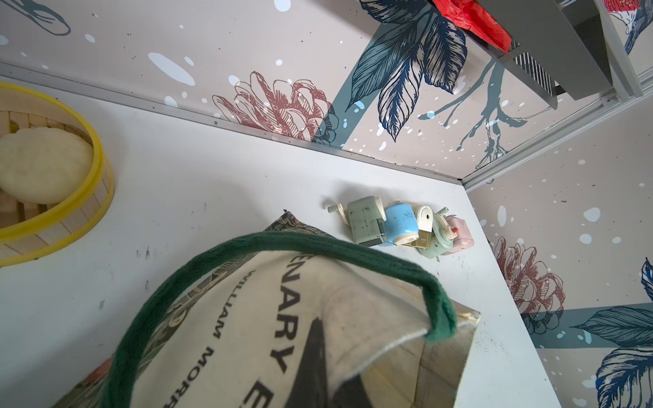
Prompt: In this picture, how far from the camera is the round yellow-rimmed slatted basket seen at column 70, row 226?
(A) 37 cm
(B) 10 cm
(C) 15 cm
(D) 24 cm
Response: (D) 24 cm

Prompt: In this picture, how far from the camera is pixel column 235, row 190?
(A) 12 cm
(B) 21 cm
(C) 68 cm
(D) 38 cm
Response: (D) 38 cm

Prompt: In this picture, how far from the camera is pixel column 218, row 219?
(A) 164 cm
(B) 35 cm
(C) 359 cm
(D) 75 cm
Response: (B) 35 cm

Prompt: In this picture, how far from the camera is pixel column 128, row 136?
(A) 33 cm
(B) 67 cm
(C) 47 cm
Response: (A) 33 cm

